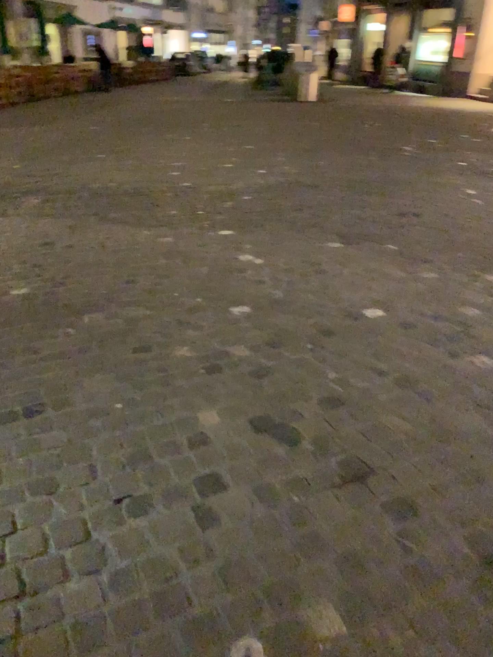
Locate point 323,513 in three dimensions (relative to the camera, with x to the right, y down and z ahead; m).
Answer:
(0.23, 0.57, 1.62)

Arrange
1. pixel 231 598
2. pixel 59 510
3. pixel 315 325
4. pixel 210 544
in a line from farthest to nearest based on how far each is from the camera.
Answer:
pixel 315 325, pixel 59 510, pixel 210 544, pixel 231 598

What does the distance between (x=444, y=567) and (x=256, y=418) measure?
815 mm

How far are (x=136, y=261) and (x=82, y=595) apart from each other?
7.96 ft

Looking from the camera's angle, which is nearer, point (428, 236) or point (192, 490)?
point (192, 490)

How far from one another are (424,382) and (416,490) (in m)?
0.65

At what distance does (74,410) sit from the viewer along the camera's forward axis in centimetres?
207

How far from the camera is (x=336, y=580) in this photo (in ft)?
4.63

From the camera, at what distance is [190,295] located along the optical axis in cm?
305

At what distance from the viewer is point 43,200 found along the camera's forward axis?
485 centimetres

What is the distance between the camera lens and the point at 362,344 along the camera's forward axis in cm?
255

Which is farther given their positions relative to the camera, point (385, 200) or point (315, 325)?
point (385, 200)

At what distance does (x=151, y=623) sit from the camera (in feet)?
4.27

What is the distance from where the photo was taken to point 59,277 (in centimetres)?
330

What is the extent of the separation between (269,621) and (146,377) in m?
1.19

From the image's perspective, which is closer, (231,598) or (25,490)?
(231,598)

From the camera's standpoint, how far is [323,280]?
3.25 metres

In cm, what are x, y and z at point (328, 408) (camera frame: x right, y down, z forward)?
(32, 33, 210)

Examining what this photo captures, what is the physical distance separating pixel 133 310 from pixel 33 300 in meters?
0.59

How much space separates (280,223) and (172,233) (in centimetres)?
85

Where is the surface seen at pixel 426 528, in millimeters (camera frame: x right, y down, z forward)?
(523, 600, 1576)

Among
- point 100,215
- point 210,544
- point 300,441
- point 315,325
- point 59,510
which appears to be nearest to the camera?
point 210,544

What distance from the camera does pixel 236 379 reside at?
227cm
